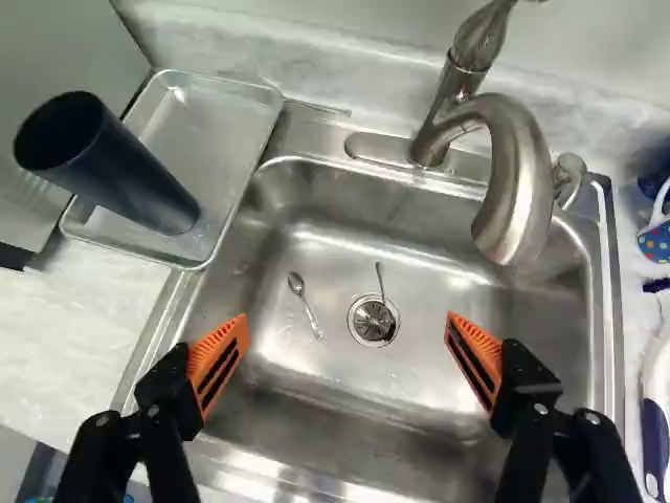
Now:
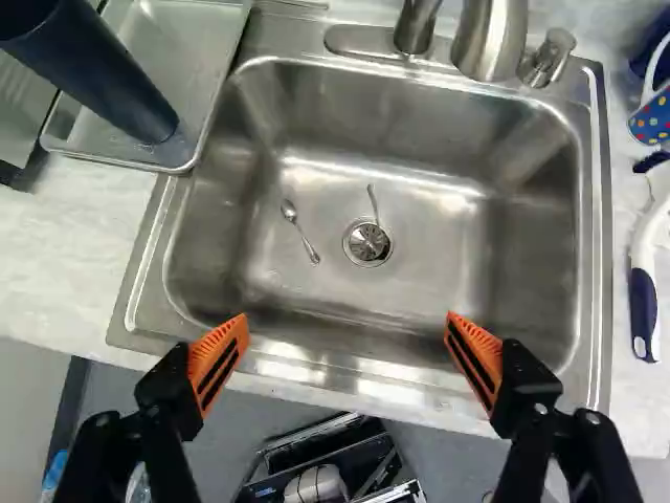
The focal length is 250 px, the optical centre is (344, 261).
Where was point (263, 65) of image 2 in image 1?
[285, 162]
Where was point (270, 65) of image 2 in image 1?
[292, 162]
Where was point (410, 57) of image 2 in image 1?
[425, 168]
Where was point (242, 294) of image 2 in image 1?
[243, 374]
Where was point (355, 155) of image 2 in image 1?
[365, 235]
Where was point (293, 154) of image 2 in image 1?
[305, 230]
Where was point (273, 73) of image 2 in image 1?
[294, 168]
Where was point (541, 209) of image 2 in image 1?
[550, 313]
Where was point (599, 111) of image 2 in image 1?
[608, 226]
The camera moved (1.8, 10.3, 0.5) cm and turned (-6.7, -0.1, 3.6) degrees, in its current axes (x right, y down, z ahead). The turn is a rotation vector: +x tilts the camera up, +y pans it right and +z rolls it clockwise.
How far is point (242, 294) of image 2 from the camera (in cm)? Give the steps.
In image 1: (243, 374)
Lens distortion: small
Without the rotation = (243, 374) rotated by (6.7, 0.1, -3.6) degrees = (254, 346)
Disparity in y = 346 - 294 = 52 px
Pixels from centre = 346 - 261 = 85 px
Depth = (focal length · move down - pixels from centre · move ahead) / disparity = (250 · 10.3 - 85 · 0.5) / 52 = (2575 - 42.5) / 52 = 2532.5 / 52 = 48.7 cm
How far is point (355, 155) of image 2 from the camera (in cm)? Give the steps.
In image 1: (365, 235)
Lens distortion: small
Without the rotation = (365, 235) rotated by (6.7, 0.1, -3.6) degrees = (363, 204)
Disparity in y = 204 - 155 = 49 px
Pixels from centre = 204 - 261 = -57 px
Depth = (focal length · move down - pixels from centre · move ahead) / disparity = (250 · 10.3 - (-57) · 0.5) / 49 = (2575 - (-28.5)) / 49 = 2603.5 / 49 = 53.1 cm
